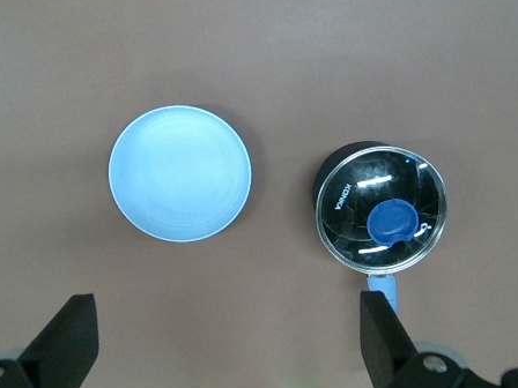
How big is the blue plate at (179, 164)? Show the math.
Real size ≈ 19.9 cm
Opposite edges: (109, 173), (250, 173)
Size in pixels = 250 - 109 = 141 px
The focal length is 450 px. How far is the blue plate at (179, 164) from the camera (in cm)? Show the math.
Distance = focal length × real size / size in pixels = 450 × 19.9 / 141 = 63.5 cm
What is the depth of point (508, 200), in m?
0.666
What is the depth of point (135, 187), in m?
0.647
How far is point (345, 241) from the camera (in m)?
0.585
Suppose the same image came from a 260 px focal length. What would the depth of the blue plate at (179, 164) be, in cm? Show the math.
Distance = focal length × real size / size in pixels = 260 × 19.9 / 141 = 36.7 cm
